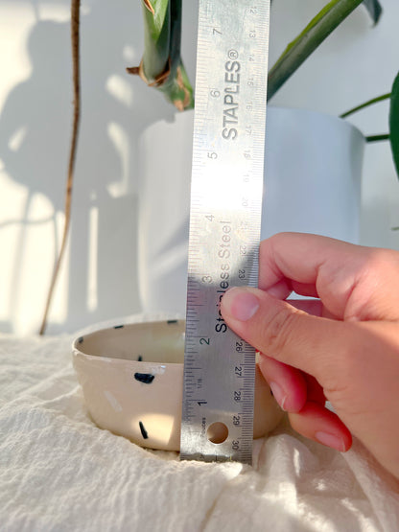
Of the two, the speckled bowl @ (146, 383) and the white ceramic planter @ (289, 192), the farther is the white ceramic planter.
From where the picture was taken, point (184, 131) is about 417 millimetres away.
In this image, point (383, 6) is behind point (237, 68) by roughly 237 millimetres.
